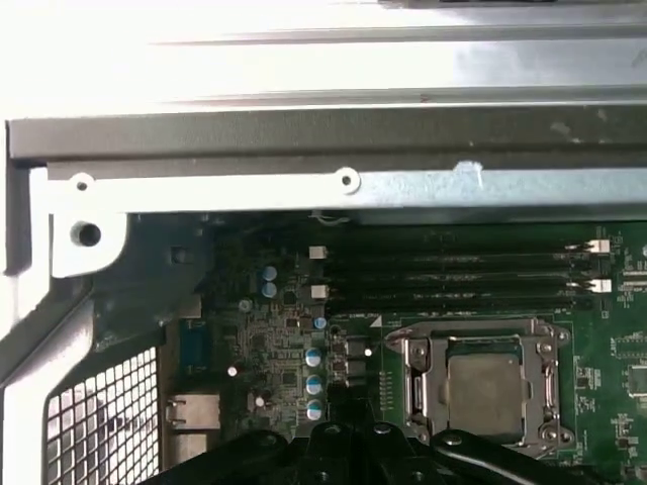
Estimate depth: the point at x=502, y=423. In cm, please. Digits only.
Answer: 21.4
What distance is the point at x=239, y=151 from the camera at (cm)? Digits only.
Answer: 7.5
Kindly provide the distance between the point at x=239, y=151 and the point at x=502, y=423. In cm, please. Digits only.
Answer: 21.2
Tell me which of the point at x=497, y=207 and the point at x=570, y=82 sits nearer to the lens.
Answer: point at x=497, y=207
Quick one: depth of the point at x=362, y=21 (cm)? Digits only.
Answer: 25.3
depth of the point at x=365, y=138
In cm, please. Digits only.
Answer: 7.5
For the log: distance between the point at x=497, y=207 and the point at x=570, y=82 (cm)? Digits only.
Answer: 23.2
